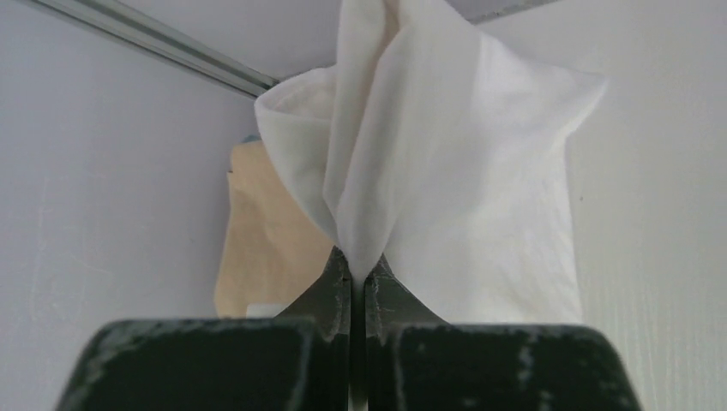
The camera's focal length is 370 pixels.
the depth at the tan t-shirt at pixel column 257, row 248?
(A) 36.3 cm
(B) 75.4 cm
(A) 36.3 cm
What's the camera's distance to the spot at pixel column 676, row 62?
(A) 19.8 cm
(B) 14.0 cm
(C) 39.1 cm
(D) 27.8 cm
(D) 27.8 cm
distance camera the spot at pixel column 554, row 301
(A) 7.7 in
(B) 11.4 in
(B) 11.4 in
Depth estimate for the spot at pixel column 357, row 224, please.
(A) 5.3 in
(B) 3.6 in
(A) 5.3 in
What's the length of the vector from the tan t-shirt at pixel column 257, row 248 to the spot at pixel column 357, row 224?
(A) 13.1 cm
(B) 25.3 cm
(B) 25.3 cm
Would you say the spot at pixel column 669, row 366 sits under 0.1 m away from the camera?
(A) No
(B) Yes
(A) No
